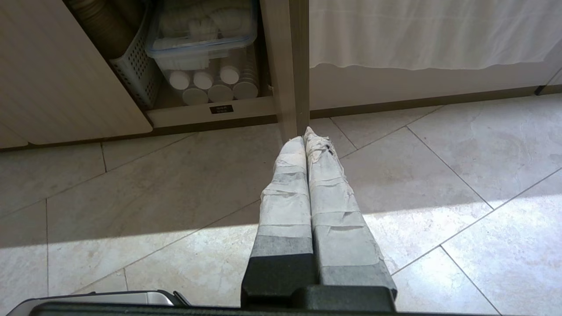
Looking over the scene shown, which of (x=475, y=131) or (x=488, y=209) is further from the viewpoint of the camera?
(x=475, y=131)

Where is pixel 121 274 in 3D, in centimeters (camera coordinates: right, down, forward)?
(-40.9, 29.4, 71.6)

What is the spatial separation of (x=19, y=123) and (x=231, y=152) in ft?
2.06

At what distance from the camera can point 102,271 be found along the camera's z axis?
0.72 m

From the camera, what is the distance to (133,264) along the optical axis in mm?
728

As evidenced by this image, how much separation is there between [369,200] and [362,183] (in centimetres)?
5.7

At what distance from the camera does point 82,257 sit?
749mm

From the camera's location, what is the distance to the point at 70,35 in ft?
2.05

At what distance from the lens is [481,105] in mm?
934

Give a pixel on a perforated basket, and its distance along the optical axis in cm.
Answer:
(135, 70), 83.7 cm

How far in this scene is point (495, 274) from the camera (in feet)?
2.11

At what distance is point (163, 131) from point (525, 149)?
113.5 cm

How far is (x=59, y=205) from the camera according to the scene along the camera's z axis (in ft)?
2.79

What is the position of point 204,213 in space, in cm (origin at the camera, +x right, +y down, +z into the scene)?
(-21.7, 15.3, 79.2)

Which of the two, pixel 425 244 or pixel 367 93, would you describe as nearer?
pixel 425 244

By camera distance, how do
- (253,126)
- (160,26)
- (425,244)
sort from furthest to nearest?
(253,126) → (160,26) → (425,244)

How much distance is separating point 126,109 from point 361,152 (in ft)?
2.33

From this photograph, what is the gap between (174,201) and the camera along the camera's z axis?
0.82 meters
